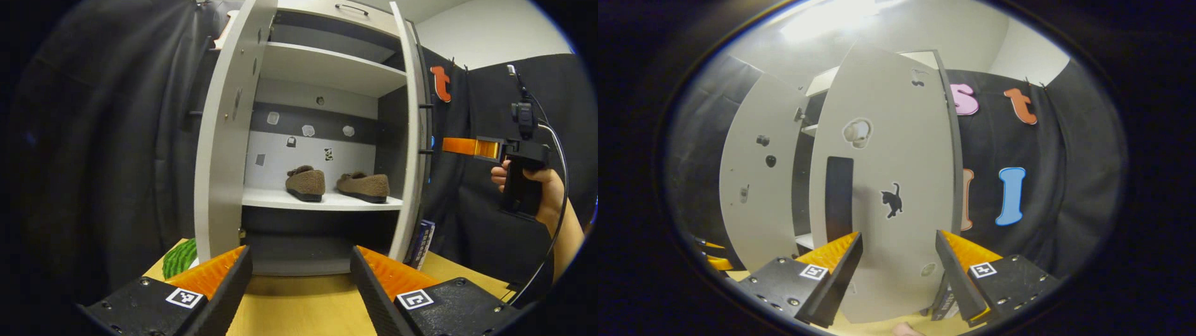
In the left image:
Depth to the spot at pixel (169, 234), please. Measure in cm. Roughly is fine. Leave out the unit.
68
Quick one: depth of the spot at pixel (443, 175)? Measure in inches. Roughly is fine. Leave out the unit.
34
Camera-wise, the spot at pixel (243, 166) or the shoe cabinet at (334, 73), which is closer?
spot at pixel (243, 166)
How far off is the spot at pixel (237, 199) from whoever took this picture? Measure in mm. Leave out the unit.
356
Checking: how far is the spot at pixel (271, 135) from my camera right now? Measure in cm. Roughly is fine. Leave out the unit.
68
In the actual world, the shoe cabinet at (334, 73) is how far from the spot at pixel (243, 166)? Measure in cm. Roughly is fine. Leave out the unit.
44
